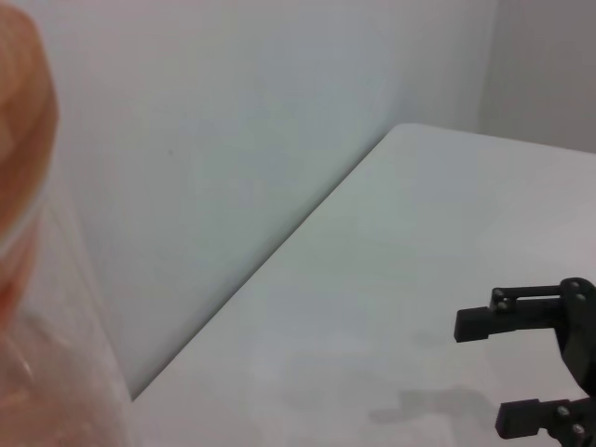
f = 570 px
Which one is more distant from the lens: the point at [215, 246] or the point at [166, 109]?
point at [215, 246]

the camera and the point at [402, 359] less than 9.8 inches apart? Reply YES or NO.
NO

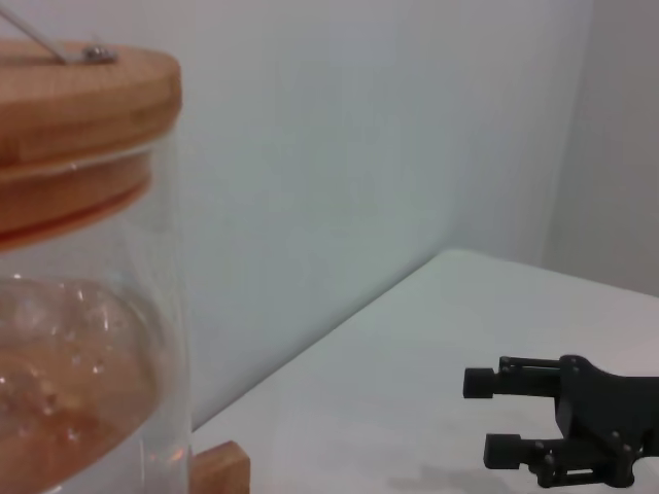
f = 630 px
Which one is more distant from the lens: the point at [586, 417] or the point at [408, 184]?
point at [408, 184]

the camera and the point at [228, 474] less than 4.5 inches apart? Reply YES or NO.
NO

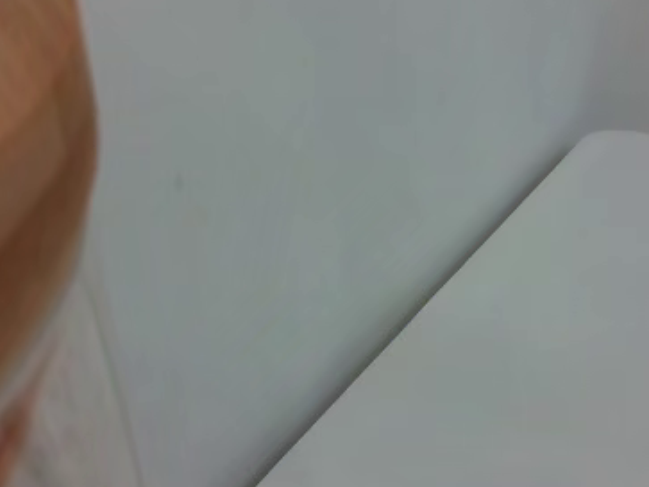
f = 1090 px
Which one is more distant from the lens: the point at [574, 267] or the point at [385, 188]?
point at [574, 267]

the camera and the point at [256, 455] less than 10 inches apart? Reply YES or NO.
NO

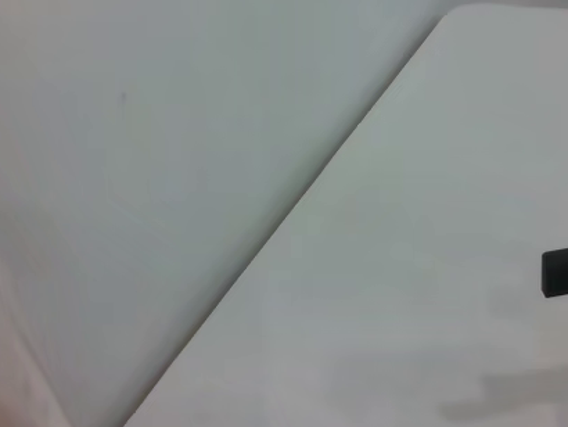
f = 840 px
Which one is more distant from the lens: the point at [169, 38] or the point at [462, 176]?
point at [462, 176]

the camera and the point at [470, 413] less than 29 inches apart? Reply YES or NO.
YES

